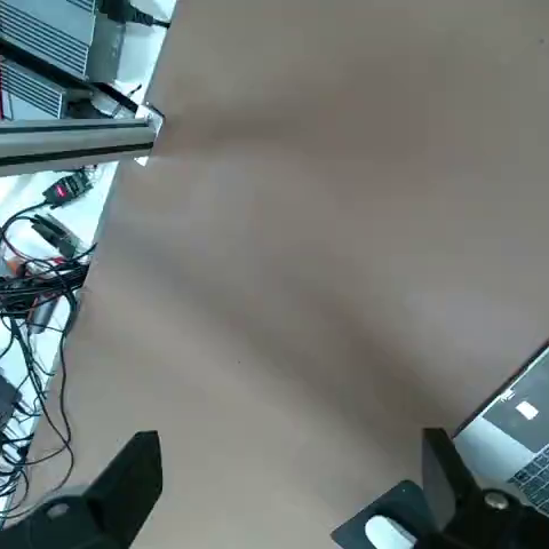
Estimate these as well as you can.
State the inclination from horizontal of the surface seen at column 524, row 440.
0 deg
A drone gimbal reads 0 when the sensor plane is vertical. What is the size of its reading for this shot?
59 deg
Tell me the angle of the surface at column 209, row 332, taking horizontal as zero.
0 deg
